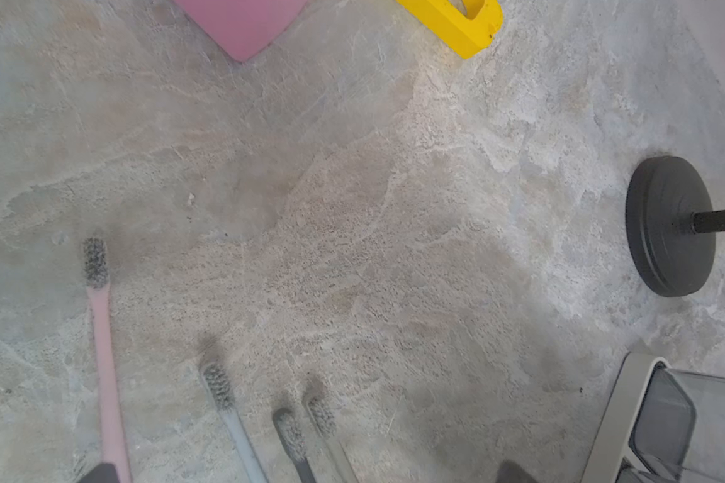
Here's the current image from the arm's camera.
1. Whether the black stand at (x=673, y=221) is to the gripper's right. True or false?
true
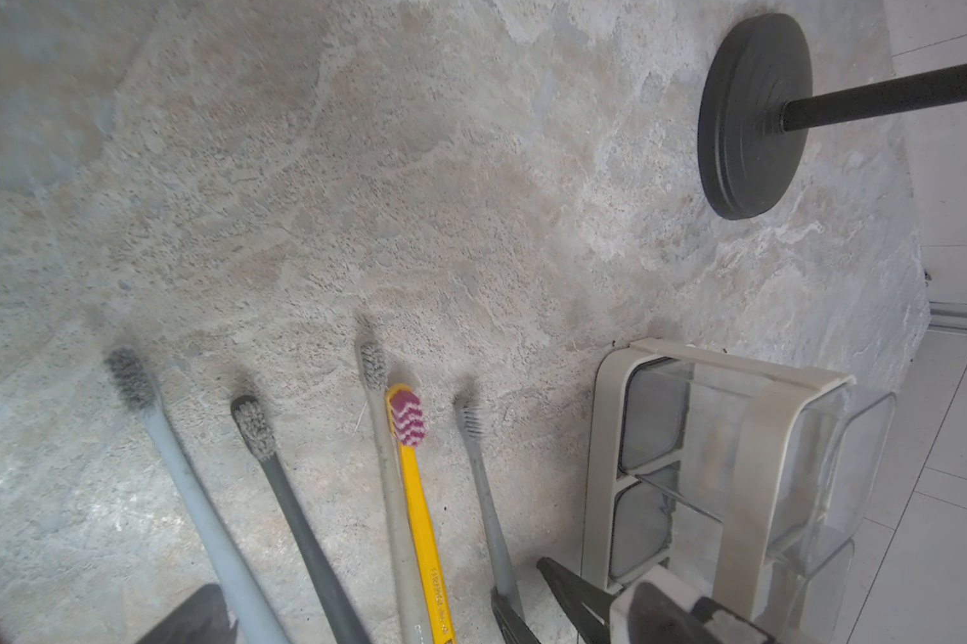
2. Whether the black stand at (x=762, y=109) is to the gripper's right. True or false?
true
